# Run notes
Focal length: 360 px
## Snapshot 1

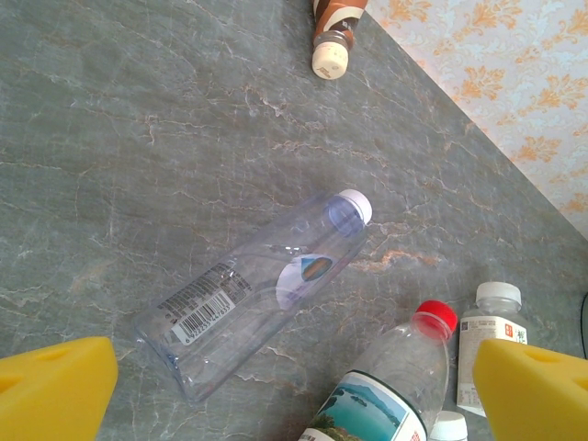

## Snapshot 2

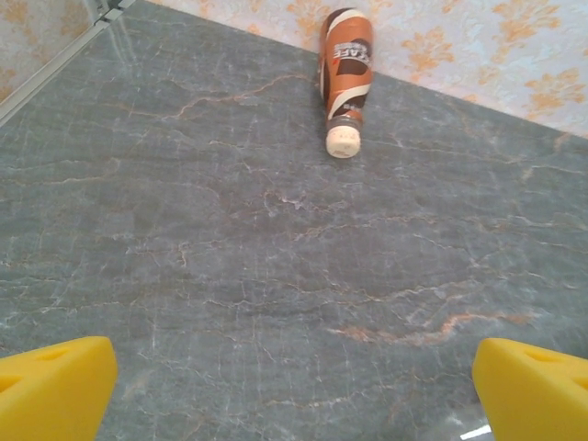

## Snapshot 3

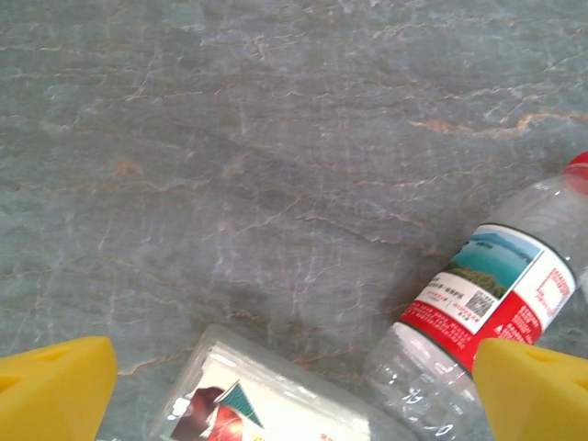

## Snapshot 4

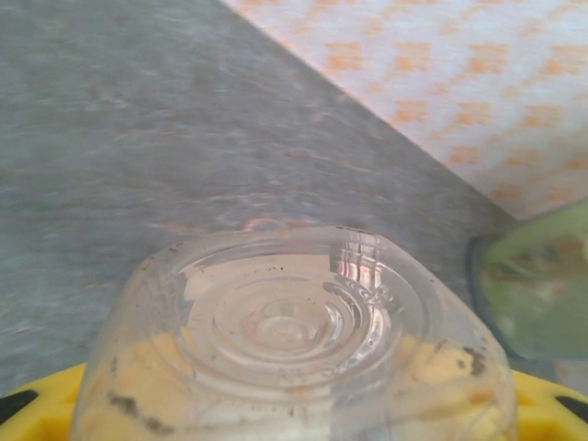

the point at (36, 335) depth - 0.238 m.
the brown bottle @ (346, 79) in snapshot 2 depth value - 0.354 m.
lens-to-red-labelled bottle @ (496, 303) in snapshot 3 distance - 0.199 m.
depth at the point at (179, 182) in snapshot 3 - 0.254 m.
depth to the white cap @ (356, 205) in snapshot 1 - 0.266 m.
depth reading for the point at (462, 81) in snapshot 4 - 0.505 m.
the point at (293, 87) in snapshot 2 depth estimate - 0.409 m.
